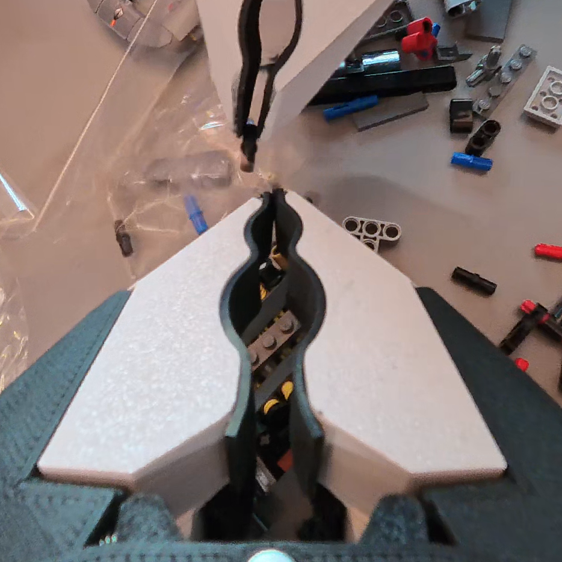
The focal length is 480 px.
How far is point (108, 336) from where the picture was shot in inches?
3.33

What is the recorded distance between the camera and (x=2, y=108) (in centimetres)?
23.5

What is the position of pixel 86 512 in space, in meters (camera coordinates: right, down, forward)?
(-0.024, 0.028, 0.061)

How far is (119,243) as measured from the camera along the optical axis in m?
0.207

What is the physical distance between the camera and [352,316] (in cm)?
8.9

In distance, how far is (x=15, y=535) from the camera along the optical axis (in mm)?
59

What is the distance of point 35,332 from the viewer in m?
0.206

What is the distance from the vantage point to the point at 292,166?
0.688 feet

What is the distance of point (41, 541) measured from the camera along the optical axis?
5.8 cm

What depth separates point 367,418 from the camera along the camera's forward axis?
7.2 cm
